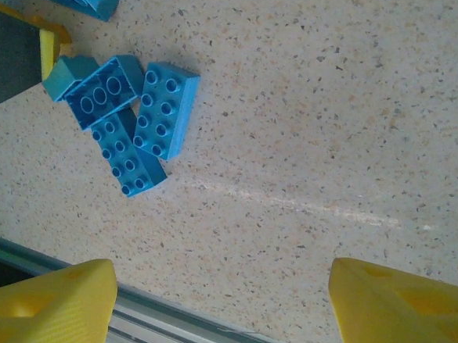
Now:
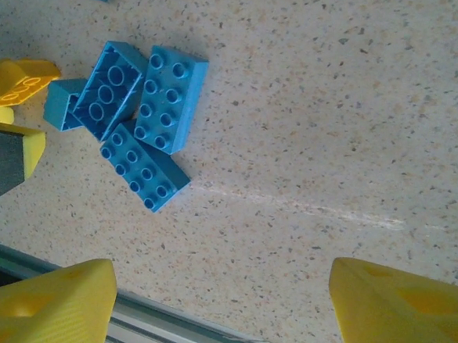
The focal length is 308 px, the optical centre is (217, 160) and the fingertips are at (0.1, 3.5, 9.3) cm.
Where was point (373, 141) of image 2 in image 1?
[350, 150]
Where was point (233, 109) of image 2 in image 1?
[223, 119]
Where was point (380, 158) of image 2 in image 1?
[356, 165]
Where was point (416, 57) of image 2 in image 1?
[386, 74]
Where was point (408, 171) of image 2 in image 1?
[381, 177]
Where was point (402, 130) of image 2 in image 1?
[376, 139]
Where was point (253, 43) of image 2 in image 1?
[240, 59]
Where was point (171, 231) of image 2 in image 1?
[169, 231]
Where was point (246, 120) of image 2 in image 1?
[235, 130]
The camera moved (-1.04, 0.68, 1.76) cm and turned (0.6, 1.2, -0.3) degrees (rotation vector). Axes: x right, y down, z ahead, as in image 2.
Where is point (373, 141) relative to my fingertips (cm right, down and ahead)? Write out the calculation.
In image 1: (350, 150)
Lens distortion: small
Without the rotation = (350, 150) rotated by (-0.6, -1.2, 0.3) degrees = (342, 154)
Shift in x = 342 - 373 = -31 px
Pixels from centre = 342 - 217 = 125 px
Depth = (focal length * move right - pixels from centre * move ahead) / shift = (308 * (-1.04) - 125 * 1.76) / (-31) = (-320.32 - 220) / (-31) = -540.32 / (-31) = 17.4 cm
Right of the camera = (x - centre x) * depth / focal length = (373 - 217) * 17.4 / 308 = 8.8 cm
Down from the camera = (y - centre y) * depth / focal length = (141 - 160) * 17.4 / 308 = -1.1 cm
From the fingertips = (right, down, depth) - fingertips = (8.8, -1.1, 17.4) - (0.1, 3.5, 9.3) = (8.7, -4.6, 8.1) cm
Is that point where the fingertips would close? no
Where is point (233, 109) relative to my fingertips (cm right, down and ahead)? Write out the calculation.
In image 1: (223, 119)
Lens distortion: small
Without the rotation = (223, 119) rotated by (-0.6, -1.2, 0.3) degrees = (217, 122)
Shift in x = 217 - 233 = -16 px
Pixels from centre = 217 - 217 = 0 px
Depth = (focal length * move right - pixels from centre * move ahead) / shift = (308 * (-1.04) - 0 * 1.76) / (-16) = (-320.32 - 0) / (-16) = -320.32 / (-16) = 20.0 cm
Right of the camera = (x - centre x) * depth / focal length = (233 - 217) * 20.0 / 308 = 1.0 cm
Down from the camera = (y - centre y) * depth / focal length = (109 - 160) * 20.0 / 308 = -3.3 cm
From the fingertips = (right, down, depth) - fingertips = (1.0, -3.3, 20.0) - (0.1, 3.5, 9.3) = (0.9, -6.8, 10.7) cm
Is that point where the fingertips would close? no
